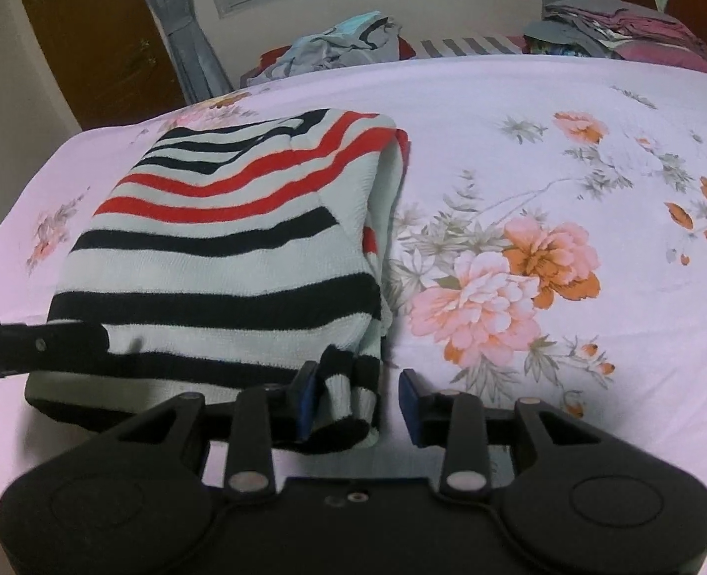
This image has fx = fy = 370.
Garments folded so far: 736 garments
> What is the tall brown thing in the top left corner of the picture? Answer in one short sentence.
It looks like a brown door.
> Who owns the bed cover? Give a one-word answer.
Unknown
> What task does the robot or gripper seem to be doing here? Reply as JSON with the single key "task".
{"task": "folding or handling a piece of cloth on a bed"}
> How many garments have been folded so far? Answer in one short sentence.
So far, 736 garments have been folded.
> Please tell me the depth of the spot at (x=229, y=260) as seen from the camera. Don't use digits.
nineteen centimetres
> camera to the surface at (x=430, y=177) distance pls
Don't use digits.
twenty-three centimetres
